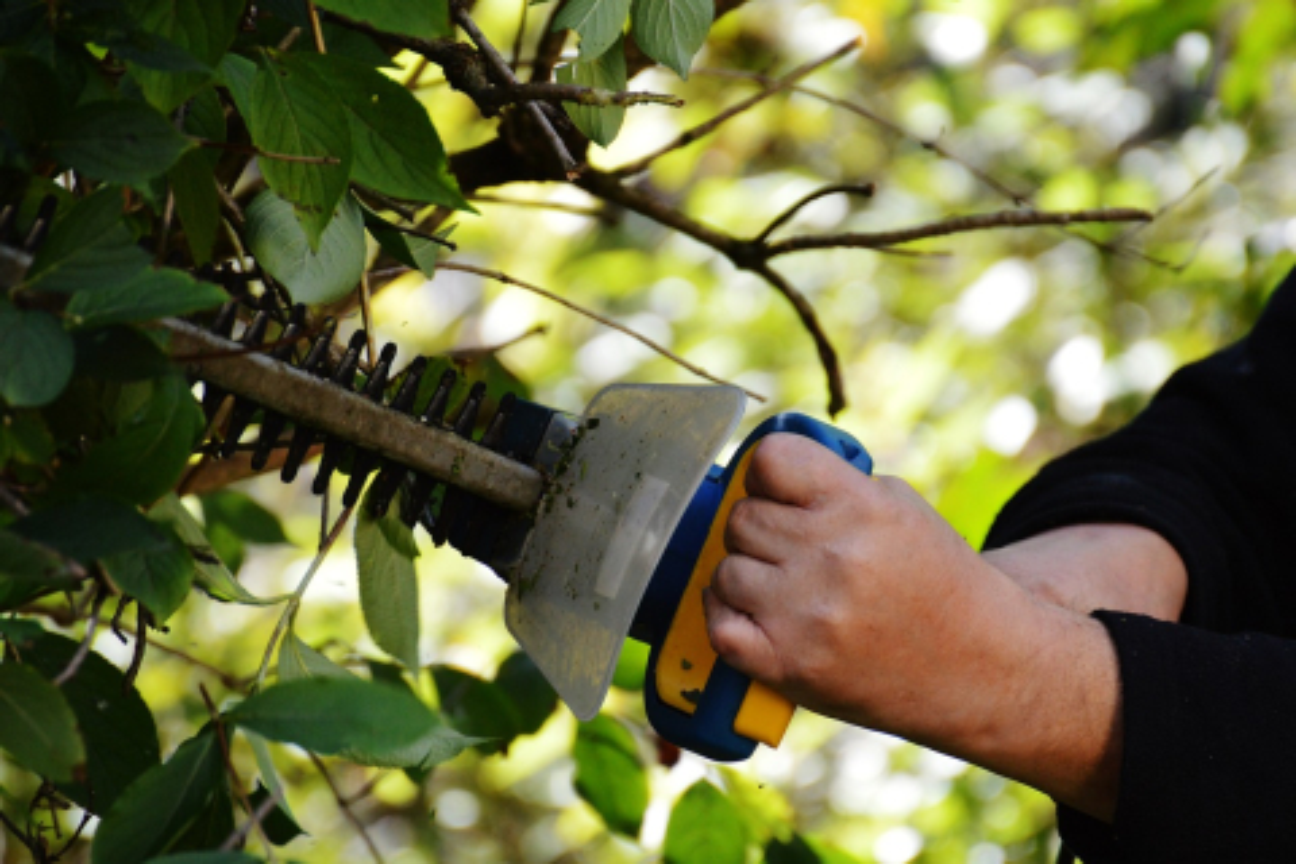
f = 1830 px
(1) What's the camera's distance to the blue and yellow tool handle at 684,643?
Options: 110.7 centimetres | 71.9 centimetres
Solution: 71.9 centimetres
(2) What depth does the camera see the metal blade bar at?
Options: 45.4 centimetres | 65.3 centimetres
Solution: 65.3 centimetres
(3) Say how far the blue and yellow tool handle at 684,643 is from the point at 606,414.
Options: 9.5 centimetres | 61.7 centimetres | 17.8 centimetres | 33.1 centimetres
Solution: 9.5 centimetres
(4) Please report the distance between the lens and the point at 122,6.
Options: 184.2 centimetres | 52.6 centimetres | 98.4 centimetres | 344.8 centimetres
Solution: 52.6 centimetres
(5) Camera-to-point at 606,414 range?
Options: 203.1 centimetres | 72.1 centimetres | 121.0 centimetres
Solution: 72.1 centimetres
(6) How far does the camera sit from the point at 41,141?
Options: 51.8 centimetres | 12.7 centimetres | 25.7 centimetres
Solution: 51.8 centimetres
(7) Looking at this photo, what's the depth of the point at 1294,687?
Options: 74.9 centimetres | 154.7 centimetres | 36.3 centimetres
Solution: 74.9 centimetres
